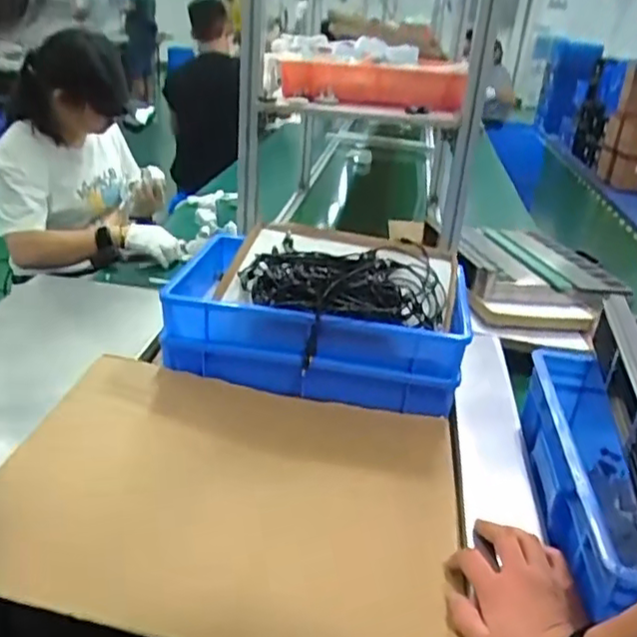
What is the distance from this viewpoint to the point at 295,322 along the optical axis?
0.867 metres

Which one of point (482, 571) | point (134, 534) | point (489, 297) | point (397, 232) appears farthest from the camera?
point (397, 232)

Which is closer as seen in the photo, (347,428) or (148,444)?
(148,444)

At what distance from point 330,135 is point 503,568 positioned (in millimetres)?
2317

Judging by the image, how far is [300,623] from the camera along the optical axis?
0.622 metres

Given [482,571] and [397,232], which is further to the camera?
[397,232]

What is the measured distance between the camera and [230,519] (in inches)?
29.47

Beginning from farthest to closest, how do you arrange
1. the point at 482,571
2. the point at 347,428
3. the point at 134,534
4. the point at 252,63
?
1. the point at 252,63
2. the point at 347,428
3. the point at 134,534
4. the point at 482,571

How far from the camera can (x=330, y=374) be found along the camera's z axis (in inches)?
34.72

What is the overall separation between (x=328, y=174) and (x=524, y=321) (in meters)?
1.640

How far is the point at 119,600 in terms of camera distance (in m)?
0.599

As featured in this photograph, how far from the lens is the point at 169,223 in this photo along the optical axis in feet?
6.073

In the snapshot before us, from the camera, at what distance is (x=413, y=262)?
1.051 m

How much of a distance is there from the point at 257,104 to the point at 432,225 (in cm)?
72.7

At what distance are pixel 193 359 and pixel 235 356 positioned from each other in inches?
2.39

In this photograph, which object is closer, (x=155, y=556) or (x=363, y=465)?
(x=155, y=556)

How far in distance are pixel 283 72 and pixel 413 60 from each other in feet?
0.950

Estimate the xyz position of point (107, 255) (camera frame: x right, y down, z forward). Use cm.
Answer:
(-46.1, -13.9, 140.8)

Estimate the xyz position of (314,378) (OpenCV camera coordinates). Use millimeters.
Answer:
(-6, 83, 884)

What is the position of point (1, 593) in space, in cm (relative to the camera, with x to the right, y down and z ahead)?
(-28.2, 24.4, 57.3)

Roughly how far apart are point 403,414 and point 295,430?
0.514ft

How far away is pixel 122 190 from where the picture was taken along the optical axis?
5.548ft

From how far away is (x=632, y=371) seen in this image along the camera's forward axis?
2.386ft
